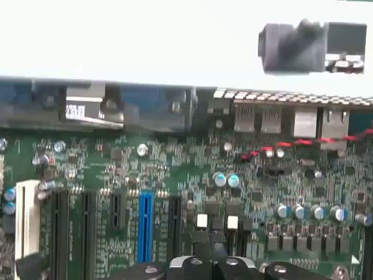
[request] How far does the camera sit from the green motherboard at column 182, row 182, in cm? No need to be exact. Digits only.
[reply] 20
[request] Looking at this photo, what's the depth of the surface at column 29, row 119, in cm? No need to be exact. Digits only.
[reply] 19
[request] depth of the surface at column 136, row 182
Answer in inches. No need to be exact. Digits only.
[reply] 8
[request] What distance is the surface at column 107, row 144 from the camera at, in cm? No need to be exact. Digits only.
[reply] 20
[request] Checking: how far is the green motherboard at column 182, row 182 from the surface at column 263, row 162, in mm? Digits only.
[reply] 60
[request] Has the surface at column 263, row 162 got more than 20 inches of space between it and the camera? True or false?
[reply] false
